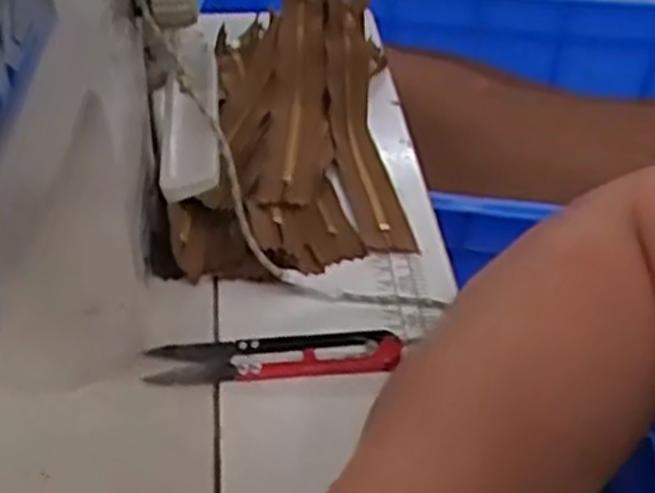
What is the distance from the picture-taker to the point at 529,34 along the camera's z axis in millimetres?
847

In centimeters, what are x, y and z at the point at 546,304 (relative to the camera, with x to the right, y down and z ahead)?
(7.7, 2.0, 32.2)

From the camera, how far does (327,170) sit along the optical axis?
48.2 cm

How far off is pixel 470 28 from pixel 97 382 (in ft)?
1.84

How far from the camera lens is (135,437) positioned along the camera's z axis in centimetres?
34.6

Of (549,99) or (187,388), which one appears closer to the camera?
(187,388)

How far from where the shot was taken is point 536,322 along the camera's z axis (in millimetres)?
320

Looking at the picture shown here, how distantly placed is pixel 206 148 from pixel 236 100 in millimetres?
135

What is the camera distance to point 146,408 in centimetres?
35.7

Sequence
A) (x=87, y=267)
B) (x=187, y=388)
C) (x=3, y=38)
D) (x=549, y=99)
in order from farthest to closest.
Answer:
(x=549, y=99), (x=187, y=388), (x=87, y=267), (x=3, y=38)

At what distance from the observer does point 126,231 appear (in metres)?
0.34

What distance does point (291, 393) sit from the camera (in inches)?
14.40

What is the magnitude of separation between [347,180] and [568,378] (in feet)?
0.64

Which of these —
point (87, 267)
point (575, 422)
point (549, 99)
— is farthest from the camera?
point (549, 99)

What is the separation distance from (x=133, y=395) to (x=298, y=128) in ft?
0.58

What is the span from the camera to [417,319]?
40.1cm

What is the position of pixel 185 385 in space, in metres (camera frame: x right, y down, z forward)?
(-0.058, 0.057, 0.365)

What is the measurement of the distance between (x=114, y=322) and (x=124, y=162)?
0.07m

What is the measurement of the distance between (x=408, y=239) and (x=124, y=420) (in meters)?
0.17

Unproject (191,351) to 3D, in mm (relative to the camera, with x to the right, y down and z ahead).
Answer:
(-57, 44, 375)

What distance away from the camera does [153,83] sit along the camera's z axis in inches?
16.98

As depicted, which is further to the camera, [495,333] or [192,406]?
[192,406]

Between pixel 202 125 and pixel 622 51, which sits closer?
pixel 202 125
